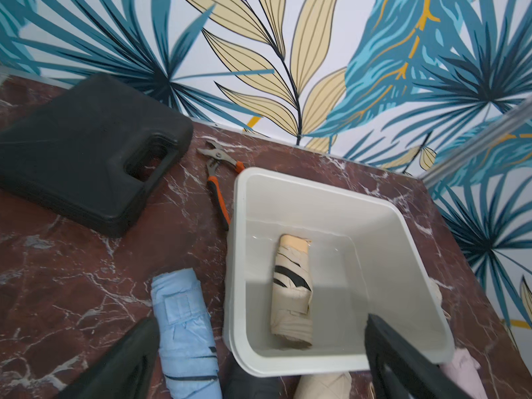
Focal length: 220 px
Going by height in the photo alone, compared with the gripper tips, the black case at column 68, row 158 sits higher.
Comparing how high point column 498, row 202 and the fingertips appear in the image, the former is higher.
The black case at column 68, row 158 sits 13.4 inches from the gripper's fingertips.
